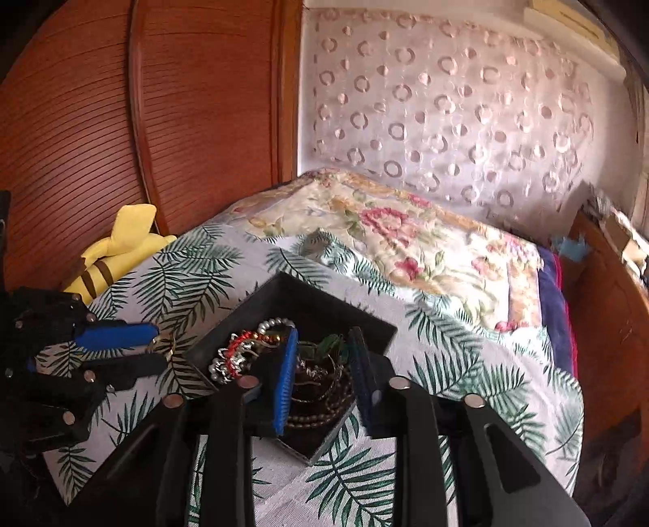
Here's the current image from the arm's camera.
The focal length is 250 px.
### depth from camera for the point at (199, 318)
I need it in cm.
26.5

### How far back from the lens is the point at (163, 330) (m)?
0.246

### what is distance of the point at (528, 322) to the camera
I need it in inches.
23.7

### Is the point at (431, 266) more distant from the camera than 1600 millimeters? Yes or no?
no

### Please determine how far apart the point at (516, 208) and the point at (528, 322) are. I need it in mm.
1323

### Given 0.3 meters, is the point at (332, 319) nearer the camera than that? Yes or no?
yes

